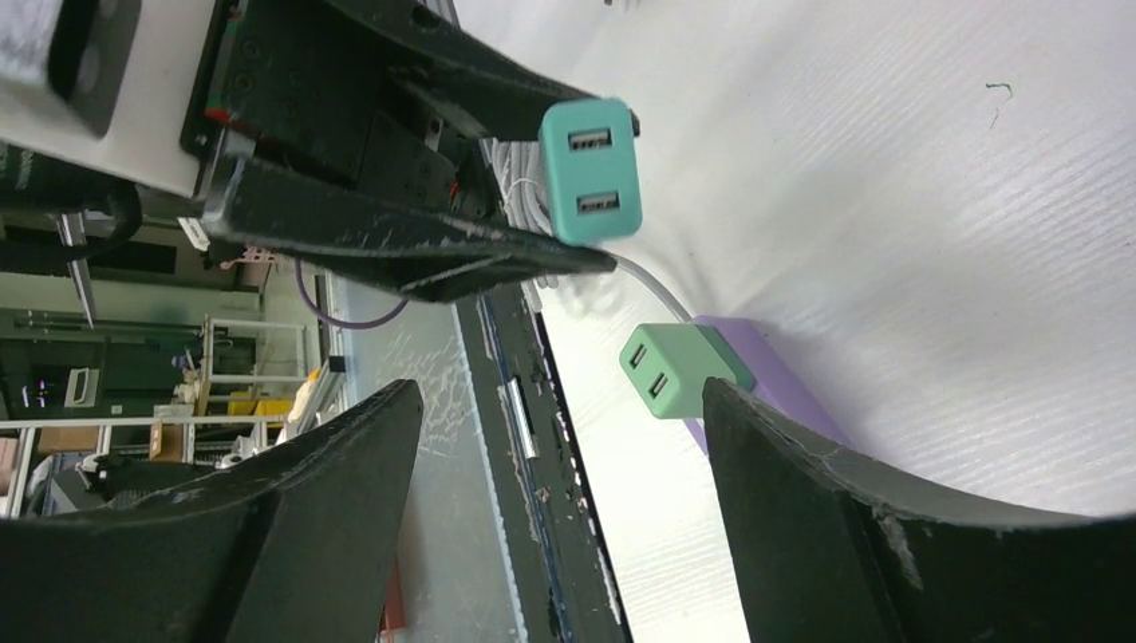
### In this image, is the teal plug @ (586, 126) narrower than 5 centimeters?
Yes.

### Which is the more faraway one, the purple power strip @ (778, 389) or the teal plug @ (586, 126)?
purple power strip

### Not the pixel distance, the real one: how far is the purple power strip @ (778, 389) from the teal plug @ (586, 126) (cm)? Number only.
16

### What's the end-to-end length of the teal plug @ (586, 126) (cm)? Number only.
4

